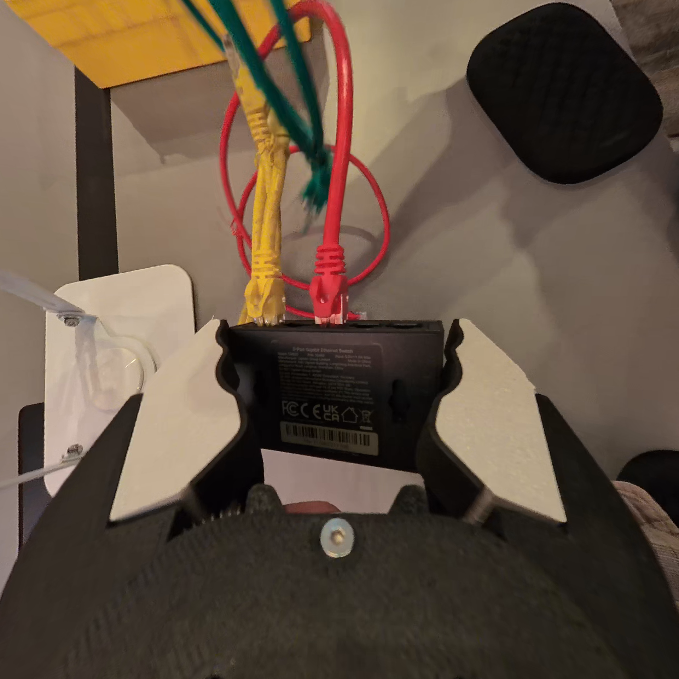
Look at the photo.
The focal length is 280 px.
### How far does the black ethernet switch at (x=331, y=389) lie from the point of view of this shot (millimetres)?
Approx. 105 mm.

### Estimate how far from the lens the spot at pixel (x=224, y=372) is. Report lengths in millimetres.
Approx. 95 mm.

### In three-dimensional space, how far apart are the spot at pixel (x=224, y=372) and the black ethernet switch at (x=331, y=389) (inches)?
Approx. 1.5 in.

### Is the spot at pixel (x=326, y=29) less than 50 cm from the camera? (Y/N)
Y.

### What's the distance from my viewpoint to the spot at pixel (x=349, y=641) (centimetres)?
Approx. 3.9 cm.

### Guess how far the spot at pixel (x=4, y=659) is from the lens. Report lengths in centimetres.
Approx. 4.0 cm.

